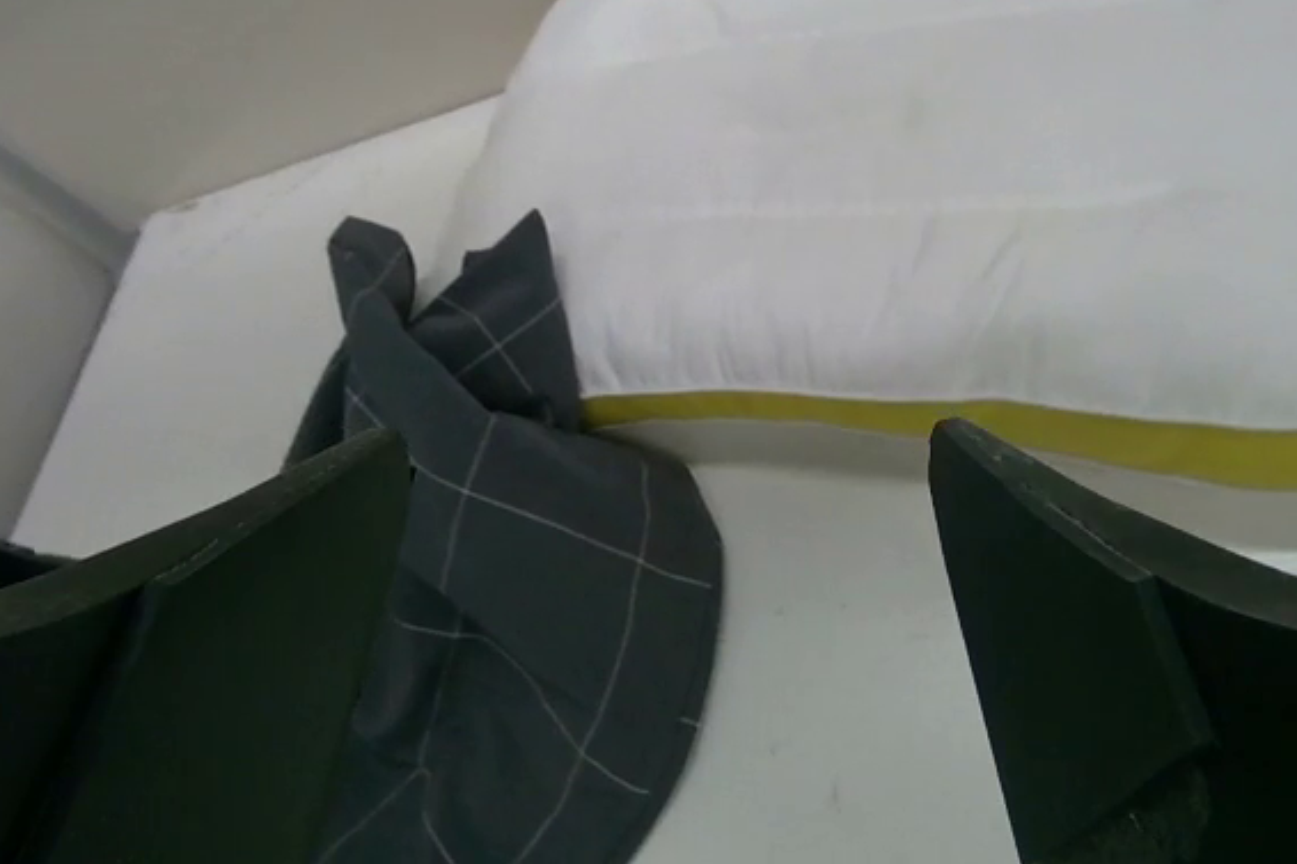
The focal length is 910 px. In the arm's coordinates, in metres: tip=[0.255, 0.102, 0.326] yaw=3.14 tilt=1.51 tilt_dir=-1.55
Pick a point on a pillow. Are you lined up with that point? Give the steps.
Pillow: at (1064, 175)
Going straight down, the gripper lands at: (938, 717)
Offset right in the image ~ 0.093 m
Offset up in the image ~ 0.214 m
Image right, in the arm's axes = (cos(yaw), sin(yaw)) = (cos(3.14), sin(3.14)) = (-1.000, 0.002)
Image up, in the arm's axes = (-sin(yaw), cos(yaw)) = (-0.002, -1.000)
Move = offset right * image right + offset up * image up = 0.093 * (-1.000, 0.002) + 0.214 * (-0.002, -1.000) = (-0.093, -0.214) m
Target = tip + move = (0.255, 0.102) + (-0.093, -0.214) = (0.162, -0.112) m
Length of the move = sqrt((-0.093)**2 + (-0.214)**2) = 0.233 m
Lined up (within 0.02 m)? 0.233 >= 0.02, so no
